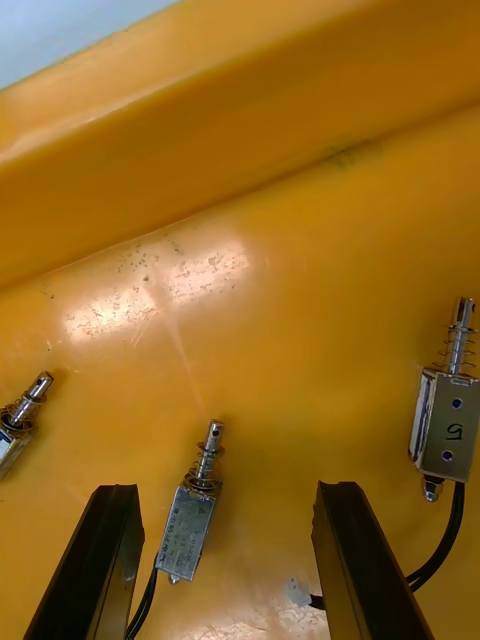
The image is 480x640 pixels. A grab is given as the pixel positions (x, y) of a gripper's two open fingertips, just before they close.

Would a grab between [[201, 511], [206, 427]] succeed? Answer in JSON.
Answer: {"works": false, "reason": "too_narrow"}

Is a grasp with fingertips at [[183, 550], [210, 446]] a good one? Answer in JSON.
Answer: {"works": false, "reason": "too_narrow"}

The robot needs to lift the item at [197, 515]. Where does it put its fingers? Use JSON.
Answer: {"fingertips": [[153, 471], [250, 507]]}

